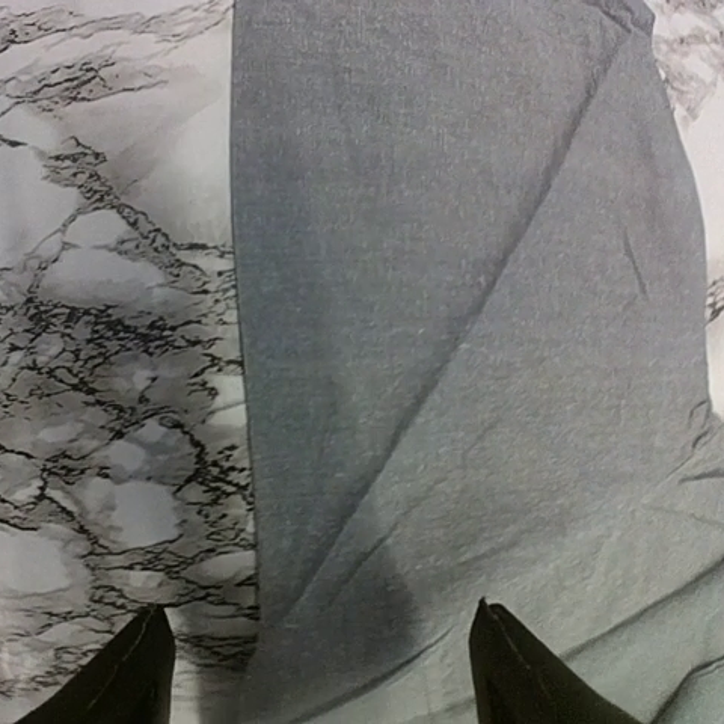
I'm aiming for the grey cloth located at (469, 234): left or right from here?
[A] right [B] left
A
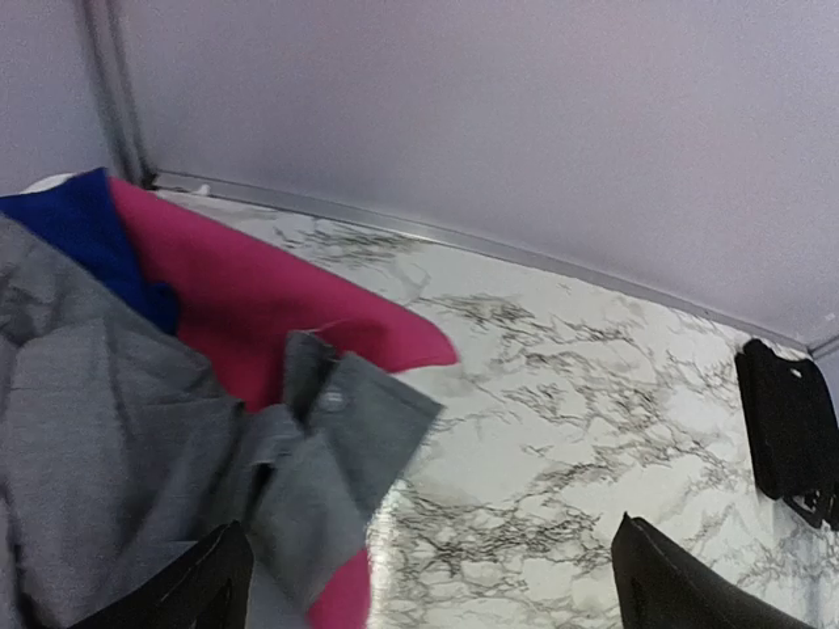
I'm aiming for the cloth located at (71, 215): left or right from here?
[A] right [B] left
B
